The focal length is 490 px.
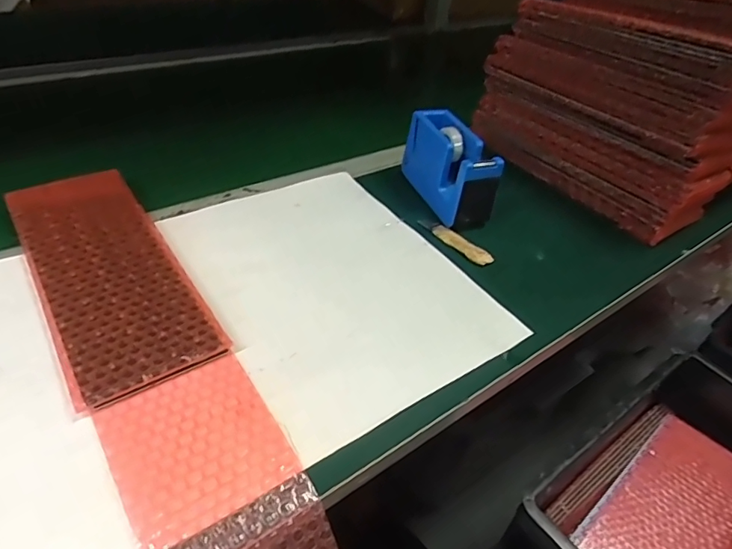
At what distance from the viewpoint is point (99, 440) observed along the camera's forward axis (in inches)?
12.25

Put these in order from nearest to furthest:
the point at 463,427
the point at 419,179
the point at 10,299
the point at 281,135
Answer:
the point at 10,299 < the point at 419,179 < the point at 463,427 < the point at 281,135

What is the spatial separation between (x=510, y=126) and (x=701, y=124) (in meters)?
0.222

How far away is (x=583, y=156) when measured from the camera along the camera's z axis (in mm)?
577

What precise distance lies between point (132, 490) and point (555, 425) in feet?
2.155

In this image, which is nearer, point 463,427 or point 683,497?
point 683,497

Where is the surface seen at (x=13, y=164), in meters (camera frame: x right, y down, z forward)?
(-0.649, -0.204, 0.925)

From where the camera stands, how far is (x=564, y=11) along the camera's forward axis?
0.566 metres

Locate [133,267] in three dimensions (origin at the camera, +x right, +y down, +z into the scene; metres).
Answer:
(-0.195, -0.006, 0.420)

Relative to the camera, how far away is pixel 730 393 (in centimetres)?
71.5

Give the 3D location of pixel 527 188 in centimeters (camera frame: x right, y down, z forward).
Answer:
(20.2, -10.7, 61.4)

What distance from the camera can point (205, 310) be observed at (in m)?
0.394

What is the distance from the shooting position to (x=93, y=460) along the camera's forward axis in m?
0.303

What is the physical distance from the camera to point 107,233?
1.476 ft

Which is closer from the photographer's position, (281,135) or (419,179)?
(419,179)

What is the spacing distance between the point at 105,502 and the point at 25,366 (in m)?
0.127

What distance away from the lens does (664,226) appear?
517 millimetres

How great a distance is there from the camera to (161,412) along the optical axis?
0.331 metres

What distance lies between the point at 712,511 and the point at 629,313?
2.390 ft

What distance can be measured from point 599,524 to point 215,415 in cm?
52.9

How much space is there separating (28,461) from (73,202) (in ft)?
0.883

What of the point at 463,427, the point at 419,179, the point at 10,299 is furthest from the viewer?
the point at 463,427
